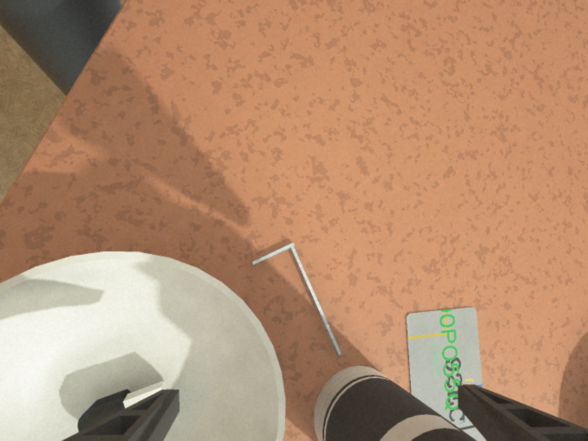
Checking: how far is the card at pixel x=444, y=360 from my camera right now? The image puts the card at pixel x=444, y=360 at a depth of 20.7 centimeters.
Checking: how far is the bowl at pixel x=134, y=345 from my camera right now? The image puts the bowl at pixel x=134, y=345 at a depth of 16.0 centimeters.
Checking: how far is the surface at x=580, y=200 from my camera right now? The image puts the surface at x=580, y=200 at a depth of 25.2 centimeters.
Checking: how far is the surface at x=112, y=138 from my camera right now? The image puts the surface at x=112, y=138 at a depth of 17.0 centimeters.
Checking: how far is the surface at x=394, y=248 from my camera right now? The image puts the surface at x=394, y=248 at a depth of 20.6 centimeters.
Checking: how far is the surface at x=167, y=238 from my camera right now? The image puts the surface at x=167, y=238 at a depth of 17.2 centimeters.
